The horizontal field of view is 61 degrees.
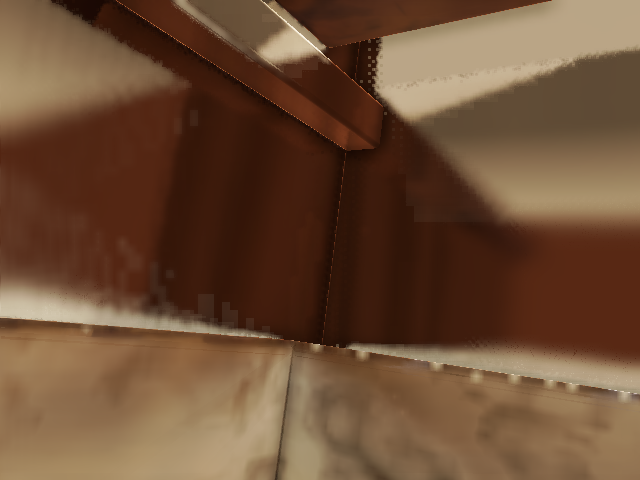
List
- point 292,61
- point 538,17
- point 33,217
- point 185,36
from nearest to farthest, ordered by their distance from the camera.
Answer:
point 33,217, point 185,36, point 292,61, point 538,17

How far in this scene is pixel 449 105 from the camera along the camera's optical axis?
0.222m

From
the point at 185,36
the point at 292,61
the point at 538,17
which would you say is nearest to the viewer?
the point at 185,36

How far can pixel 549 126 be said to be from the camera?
0.648 ft

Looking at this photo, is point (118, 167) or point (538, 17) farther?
point (538, 17)

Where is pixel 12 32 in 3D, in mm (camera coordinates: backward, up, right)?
(-126, 48, -72)

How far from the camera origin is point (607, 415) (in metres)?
0.144

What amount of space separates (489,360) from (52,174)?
0.151m

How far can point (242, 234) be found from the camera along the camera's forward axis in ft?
0.633

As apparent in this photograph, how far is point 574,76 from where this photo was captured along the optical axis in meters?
0.196

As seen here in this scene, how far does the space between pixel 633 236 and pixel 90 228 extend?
166 mm

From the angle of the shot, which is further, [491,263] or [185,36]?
[491,263]

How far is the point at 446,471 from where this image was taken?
0.164m

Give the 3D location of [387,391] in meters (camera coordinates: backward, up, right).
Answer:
(-0.180, -0.050, 0.022)

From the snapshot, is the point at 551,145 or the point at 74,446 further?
the point at 551,145

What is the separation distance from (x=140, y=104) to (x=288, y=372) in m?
0.107

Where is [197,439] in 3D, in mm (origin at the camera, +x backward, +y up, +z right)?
(-165, -61, -37)

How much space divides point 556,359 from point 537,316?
0.050ft

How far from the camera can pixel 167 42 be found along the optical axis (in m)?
0.164

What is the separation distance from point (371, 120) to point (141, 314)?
12.6cm

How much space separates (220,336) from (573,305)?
0.117 metres

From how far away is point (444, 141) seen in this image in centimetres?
22.0

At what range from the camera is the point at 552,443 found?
0.492 ft
